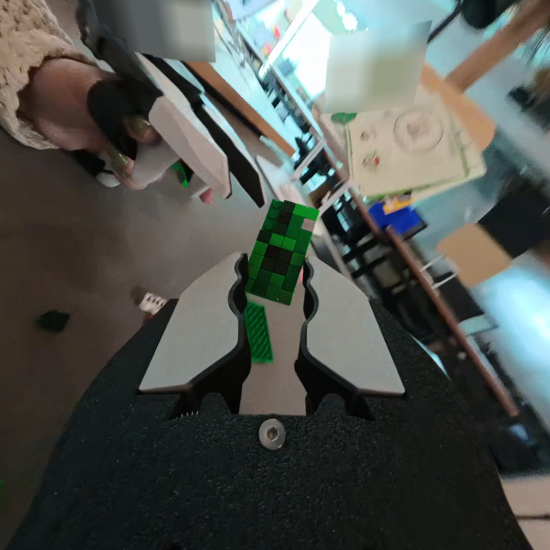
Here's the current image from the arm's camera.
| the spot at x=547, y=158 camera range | 2.697 metres |
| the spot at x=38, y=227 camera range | 0.150 metres |
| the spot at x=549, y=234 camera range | 1.066 metres |
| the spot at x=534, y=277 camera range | 2.697 metres |
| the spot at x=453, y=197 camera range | 3.353 metres |
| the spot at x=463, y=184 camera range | 3.302 metres |
